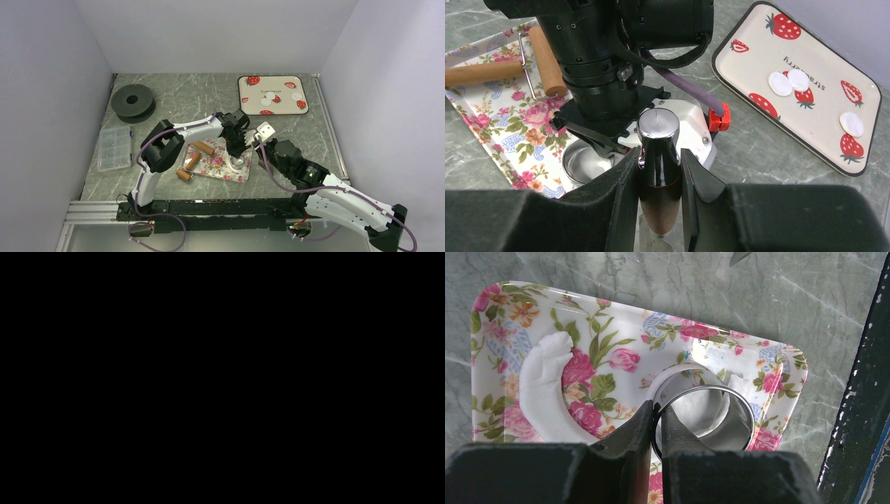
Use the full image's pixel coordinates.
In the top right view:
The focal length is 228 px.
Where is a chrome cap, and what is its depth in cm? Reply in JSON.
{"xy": [657, 126], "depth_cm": 10.4}
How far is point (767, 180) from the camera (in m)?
0.375
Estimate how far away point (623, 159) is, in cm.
12.1
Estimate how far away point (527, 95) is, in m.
0.320
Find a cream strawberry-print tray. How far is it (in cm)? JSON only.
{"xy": [822, 141], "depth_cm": 42.9}
